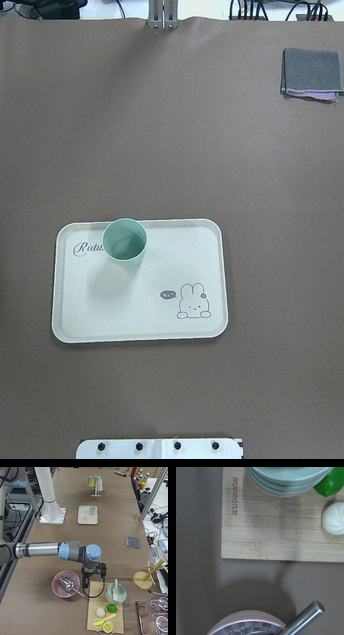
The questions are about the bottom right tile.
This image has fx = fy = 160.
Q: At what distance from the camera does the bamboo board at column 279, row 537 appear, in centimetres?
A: 32.1 centimetres.
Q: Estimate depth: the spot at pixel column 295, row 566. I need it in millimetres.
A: 349 millimetres.
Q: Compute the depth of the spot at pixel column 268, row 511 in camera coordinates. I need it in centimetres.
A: 31.3 centimetres.
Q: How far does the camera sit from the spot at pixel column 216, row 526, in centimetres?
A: 32.3 centimetres.
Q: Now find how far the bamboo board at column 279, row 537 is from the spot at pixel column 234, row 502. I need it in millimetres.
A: 110 millimetres.
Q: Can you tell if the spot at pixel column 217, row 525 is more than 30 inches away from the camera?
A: Nope.
